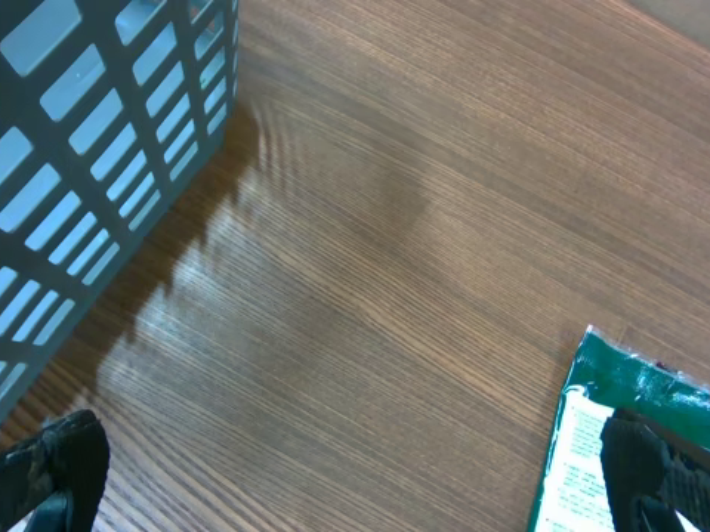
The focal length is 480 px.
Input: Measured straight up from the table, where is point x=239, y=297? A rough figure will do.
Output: Relative to the table, the height of point x=239, y=297 is 0 cm.
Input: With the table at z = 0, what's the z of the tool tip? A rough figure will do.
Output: To bring its tips level with the table, the hand must descend 20 cm.
